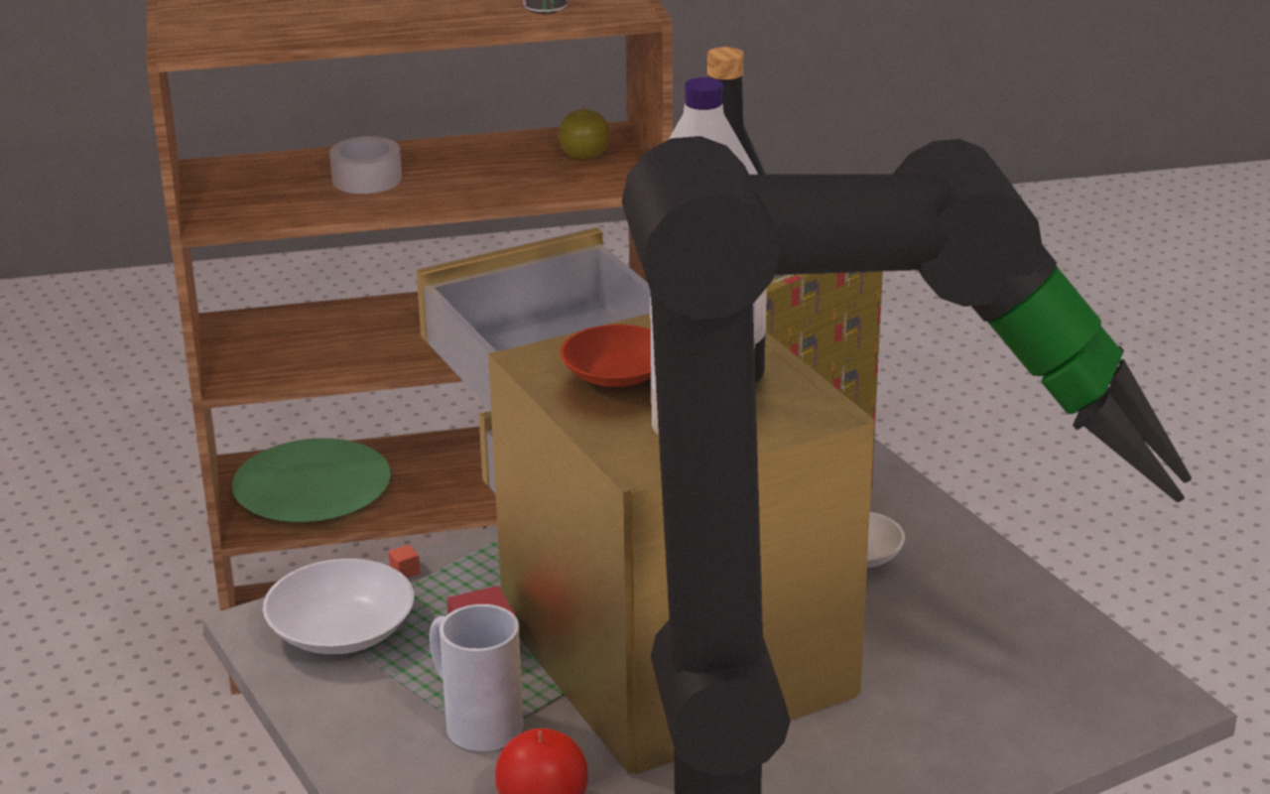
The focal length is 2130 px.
1. Give me the depth of the block seen at [405, 561]. Measure in meters. A rough figure will do. Digits only.
2.2
2. I'd like to know the distance between point [10, 403] and the block seen at [405, 561]. Measure in meters. A rough figure will do. Digits only.
2.4
3. Give me the range from the camera to the mug seen at [479, 675]. Measure in meters. A rough figure will do. Digits only.
1.9
4. The bowl seen at [338, 605] is how far from the camera, in meters? A rough figure will do. Digits only.
2.1
5. I need to know which of point [997, 198] and point [1110, 327] is farther from the camera.
point [1110, 327]
